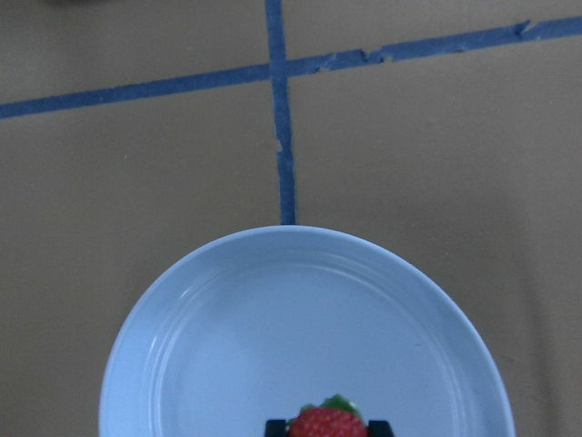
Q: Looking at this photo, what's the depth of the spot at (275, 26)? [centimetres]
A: 24.4 centimetres
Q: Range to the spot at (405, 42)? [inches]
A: 9.0 inches
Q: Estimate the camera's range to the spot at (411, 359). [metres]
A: 0.214 metres
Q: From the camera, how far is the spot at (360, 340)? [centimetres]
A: 22.0 centimetres
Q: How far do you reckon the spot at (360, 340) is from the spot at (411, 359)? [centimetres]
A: 2.7 centimetres
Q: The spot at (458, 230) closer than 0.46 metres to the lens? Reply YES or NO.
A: YES
